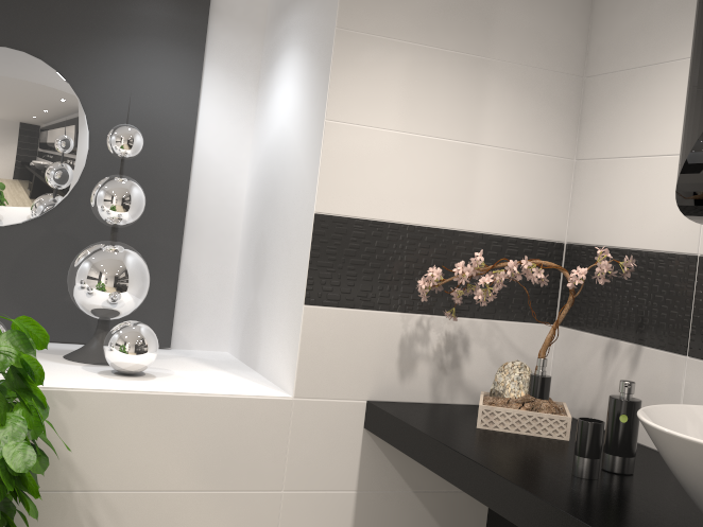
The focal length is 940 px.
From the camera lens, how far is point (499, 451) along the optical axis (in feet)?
7.92

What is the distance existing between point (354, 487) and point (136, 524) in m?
0.66

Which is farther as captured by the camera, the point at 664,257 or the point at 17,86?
the point at 17,86

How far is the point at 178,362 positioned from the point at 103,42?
1.17 m

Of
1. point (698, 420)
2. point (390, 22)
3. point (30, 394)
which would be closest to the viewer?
point (698, 420)

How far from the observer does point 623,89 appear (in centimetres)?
292

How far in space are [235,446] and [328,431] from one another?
0.95ft

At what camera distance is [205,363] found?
10.8 ft

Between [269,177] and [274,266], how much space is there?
358 millimetres

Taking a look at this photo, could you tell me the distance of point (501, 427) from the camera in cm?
267

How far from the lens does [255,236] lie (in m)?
3.42

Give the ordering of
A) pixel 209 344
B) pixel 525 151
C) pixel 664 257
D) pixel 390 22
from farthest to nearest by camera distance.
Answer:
pixel 209 344 > pixel 525 151 > pixel 390 22 > pixel 664 257

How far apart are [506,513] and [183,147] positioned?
194 centimetres

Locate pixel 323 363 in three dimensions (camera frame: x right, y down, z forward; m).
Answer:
(-0.08, 0.30, 2.87)

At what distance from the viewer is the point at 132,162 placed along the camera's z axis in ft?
11.2

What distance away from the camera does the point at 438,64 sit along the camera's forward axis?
115 inches

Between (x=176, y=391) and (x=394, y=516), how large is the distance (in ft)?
2.66

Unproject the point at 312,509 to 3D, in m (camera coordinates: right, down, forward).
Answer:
(-0.12, 0.75, 2.89)

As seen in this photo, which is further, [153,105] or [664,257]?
[153,105]

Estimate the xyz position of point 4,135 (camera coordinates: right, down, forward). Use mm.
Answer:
(-1175, -437, 3217)

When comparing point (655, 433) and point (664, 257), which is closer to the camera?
point (655, 433)

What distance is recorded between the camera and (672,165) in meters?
2.67

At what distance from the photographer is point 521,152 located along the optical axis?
3063 mm
